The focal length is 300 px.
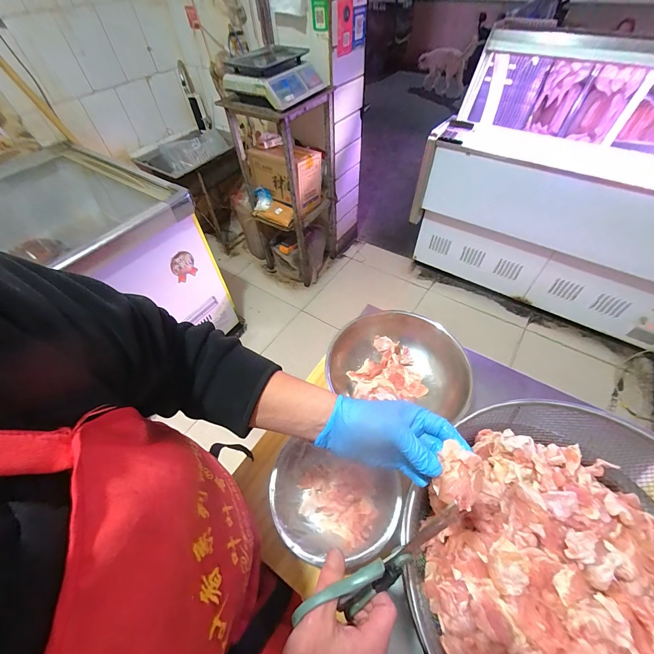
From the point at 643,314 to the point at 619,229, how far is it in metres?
0.43

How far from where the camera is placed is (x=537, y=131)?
1971 millimetres

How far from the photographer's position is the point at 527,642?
33.8 centimetres

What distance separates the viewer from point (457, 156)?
1.43 m

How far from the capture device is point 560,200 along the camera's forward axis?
1399 mm

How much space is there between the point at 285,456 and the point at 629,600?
46.4cm

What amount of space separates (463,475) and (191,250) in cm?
127.4

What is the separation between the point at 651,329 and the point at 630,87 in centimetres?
130.3

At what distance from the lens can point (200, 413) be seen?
1.165 feet

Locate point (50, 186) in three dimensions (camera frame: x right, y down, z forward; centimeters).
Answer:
(-123.1, -62.6, 132.3)

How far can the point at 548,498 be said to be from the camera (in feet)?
1.35

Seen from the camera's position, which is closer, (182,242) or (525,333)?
(182,242)

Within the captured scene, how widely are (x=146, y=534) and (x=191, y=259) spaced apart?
1.24m

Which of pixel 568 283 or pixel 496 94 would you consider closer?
pixel 568 283

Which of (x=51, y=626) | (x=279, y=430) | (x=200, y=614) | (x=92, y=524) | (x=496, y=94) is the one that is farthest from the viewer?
(x=496, y=94)

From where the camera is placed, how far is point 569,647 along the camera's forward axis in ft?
1.08

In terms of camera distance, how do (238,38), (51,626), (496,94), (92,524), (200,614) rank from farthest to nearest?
(496,94) > (238,38) > (200,614) > (92,524) > (51,626)

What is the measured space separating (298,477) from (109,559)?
1.383 ft

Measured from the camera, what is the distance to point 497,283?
1.75m

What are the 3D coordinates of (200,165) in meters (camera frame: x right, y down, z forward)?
(-0.698, -0.893, 1.645)

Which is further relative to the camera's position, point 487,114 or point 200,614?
point 487,114

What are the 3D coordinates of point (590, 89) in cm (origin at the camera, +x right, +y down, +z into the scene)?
(153.5, -138.1, 173.1)

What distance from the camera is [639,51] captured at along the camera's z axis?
130.9 centimetres
